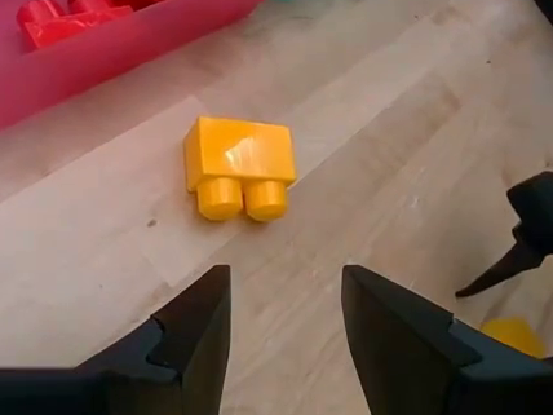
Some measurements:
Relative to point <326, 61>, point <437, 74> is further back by 2.8 inches.
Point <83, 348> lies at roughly 8.4 inches from the camera.
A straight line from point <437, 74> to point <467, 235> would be 6.7 inches long.
